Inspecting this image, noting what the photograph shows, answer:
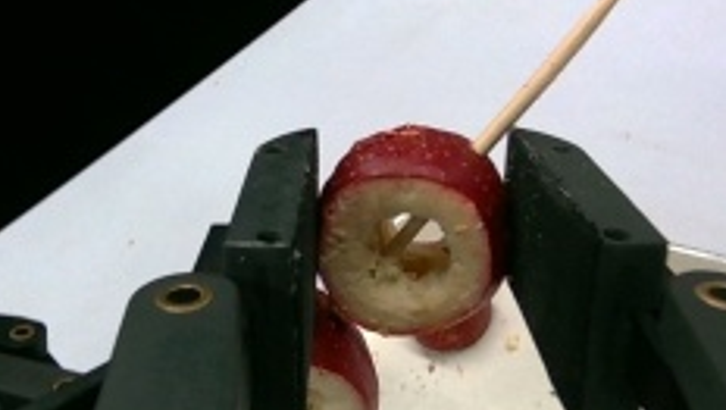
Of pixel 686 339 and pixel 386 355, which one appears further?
pixel 386 355

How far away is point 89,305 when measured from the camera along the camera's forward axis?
36.0 centimetres

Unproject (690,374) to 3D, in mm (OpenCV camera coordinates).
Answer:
(29, 15, 63)

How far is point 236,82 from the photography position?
533 millimetres

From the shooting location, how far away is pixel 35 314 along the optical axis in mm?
378

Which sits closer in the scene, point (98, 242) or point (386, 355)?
point (386, 355)

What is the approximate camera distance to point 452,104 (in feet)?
1.18

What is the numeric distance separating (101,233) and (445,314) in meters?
0.38

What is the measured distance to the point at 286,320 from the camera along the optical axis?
0.235ft

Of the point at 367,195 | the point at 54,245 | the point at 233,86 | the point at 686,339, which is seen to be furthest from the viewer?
the point at 233,86

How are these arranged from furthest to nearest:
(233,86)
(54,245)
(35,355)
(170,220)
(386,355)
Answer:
(233,86) → (54,245) → (170,220) → (386,355) → (35,355)

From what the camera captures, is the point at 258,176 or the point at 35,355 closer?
the point at 258,176

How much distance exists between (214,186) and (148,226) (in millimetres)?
45

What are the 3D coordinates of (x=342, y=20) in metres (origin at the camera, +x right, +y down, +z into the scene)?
(-0.016, -0.149, 0.539)

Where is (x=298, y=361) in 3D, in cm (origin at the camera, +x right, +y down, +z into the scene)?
(-0.7, 1.6, 7.3)

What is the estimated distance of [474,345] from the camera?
226mm

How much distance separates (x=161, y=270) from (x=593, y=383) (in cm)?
30.8

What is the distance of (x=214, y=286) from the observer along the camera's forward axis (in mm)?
68

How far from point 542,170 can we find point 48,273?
1.282 feet

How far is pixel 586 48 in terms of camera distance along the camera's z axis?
13.44 inches

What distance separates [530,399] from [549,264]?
0.13 metres

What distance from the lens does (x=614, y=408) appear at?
77mm

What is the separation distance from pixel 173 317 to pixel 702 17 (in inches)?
12.88
